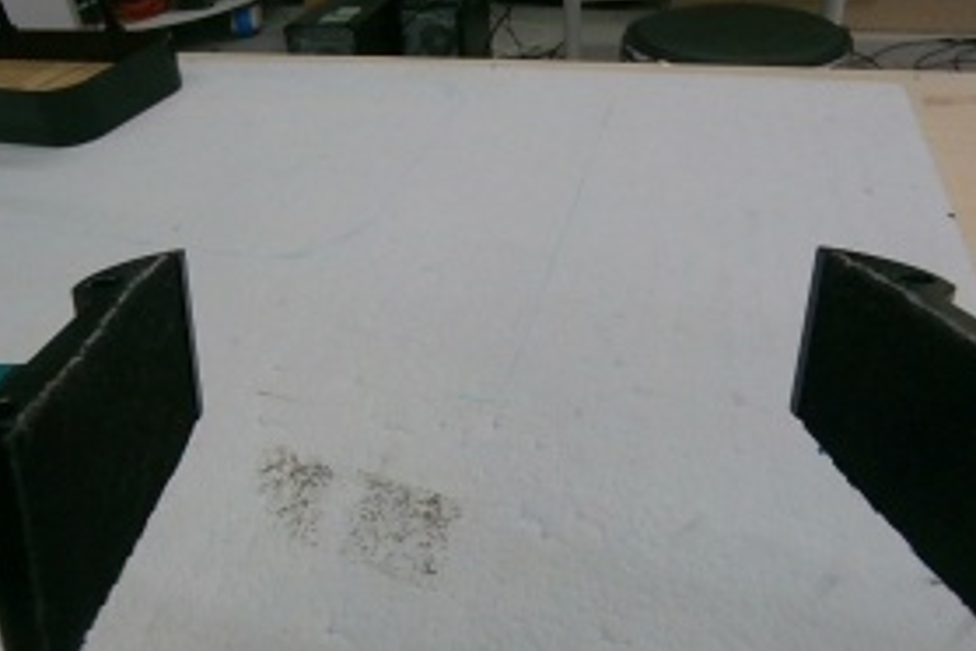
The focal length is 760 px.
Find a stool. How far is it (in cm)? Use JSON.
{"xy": [729, 33], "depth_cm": 108.8}
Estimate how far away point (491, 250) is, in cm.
26.0
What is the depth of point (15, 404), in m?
0.07
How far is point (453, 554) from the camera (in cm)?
16.0
